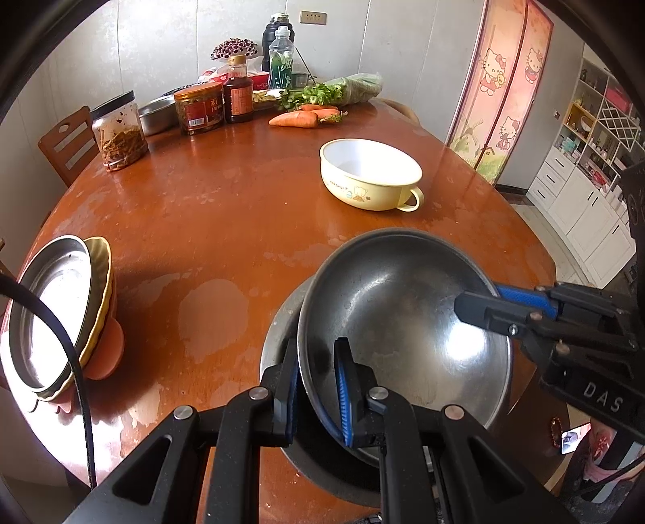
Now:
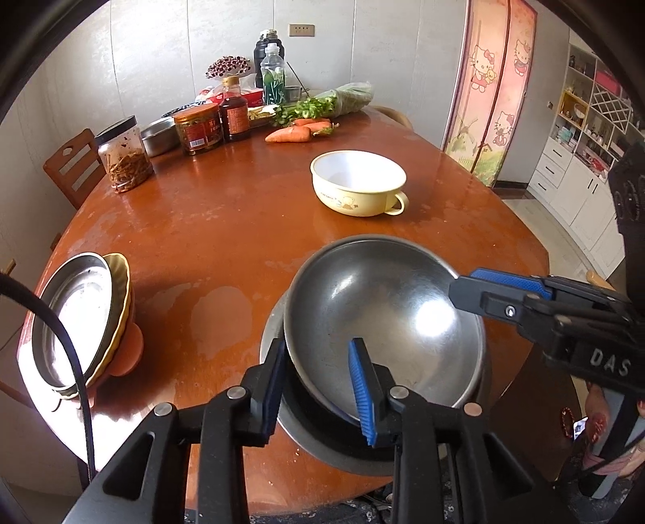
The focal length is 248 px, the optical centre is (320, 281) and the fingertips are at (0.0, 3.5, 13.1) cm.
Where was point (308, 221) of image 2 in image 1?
[310, 211]
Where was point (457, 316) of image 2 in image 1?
[485, 332]
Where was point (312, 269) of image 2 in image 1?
[336, 264]
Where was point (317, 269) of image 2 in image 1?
[342, 264]
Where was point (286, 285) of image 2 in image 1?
[292, 281]
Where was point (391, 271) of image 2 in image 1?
[421, 273]
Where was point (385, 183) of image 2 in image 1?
[400, 177]
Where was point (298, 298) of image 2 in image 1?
[318, 296]
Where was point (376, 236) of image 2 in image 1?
[409, 230]
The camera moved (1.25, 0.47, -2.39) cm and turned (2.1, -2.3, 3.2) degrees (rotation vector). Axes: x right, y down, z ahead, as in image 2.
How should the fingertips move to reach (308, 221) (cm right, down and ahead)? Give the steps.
Match in image 1: (310, 211)
Lens distortion: small
Corrected for the turn = (310, 211) rotated by (-2.1, 2.3, -3.2) degrees = (316, 221)
Disparity in x = 316 - 308 = 8 px, too small to triangulate
Depth ≈ 27.2 cm
Right of the camera = (x - centre x) * depth / focal length = (308 - 320) * 27.2 / 248 = -1.3 cm
Down from the camera = (y - centre y) * depth / focal length = (221 - 281) * 27.2 / 248 = -6.6 cm
From the fingertips = (right, down, depth) - fingertips = (-1.3, -6.6, 27.2) - (0.0, 3.5, 13.1) = (-1.3, -10.1, 14.1) cm
Between the fingers? no
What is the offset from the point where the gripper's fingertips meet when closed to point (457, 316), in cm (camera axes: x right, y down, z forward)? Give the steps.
Match in image 1: (485, 332)
Lens distortion: too large to triangulate
Depth ≈ 13.8 cm
Right of the camera ≈ 8.6 cm
Down from the camera ≈ 2.2 cm
From the fingertips = (right, down, depth) - fingertips = (8.6, 2.2, 13.8) - (0.0, 3.5, 13.1) = (8.6, -1.3, 0.7) cm
Between the fingers? no
